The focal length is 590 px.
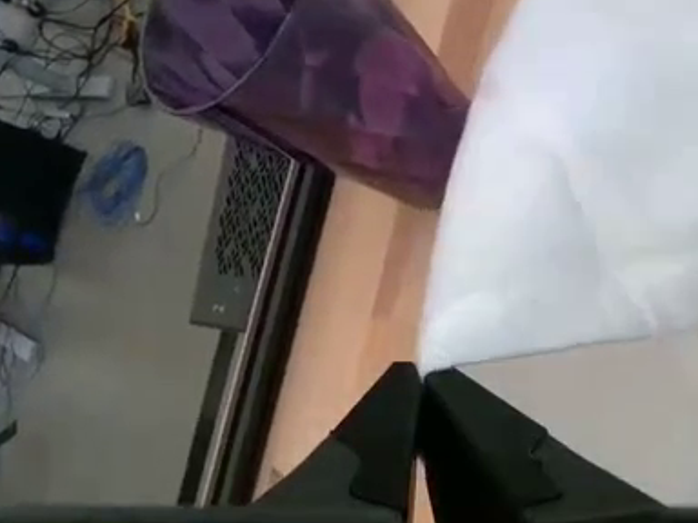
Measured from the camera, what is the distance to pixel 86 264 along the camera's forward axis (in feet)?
6.947

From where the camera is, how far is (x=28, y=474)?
6.813 feet

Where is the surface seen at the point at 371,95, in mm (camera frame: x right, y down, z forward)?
(9, -63, 228)

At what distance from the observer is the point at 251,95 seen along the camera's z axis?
7.76 inches

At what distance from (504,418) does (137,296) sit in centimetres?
194.6

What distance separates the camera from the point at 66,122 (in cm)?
235.7

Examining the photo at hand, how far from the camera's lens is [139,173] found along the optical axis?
79.91 inches

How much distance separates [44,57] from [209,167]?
132.2cm

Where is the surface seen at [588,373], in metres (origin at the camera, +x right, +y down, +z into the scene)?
(0.103, 0.048, 0.247)

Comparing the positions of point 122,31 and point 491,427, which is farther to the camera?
point 122,31

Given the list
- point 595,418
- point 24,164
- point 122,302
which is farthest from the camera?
point 24,164

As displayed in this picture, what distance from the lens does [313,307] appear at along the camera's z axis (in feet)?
1.178

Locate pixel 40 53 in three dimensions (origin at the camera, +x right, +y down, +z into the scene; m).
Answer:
(-1.331, -0.899, 2.617)

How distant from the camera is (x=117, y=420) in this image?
5.984ft

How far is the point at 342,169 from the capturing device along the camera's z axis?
266mm

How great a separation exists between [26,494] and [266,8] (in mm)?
2315

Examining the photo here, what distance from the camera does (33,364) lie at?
220.9 centimetres

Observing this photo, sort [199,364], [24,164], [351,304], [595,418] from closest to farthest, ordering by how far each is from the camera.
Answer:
[595,418]
[351,304]
[199,364]
[24,164]

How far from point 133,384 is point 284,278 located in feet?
5.335

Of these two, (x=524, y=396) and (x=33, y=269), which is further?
(x=33, y=269)

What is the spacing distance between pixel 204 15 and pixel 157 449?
164.6 centimetres

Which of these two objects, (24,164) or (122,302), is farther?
(24,164)

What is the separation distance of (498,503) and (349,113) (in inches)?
7.28
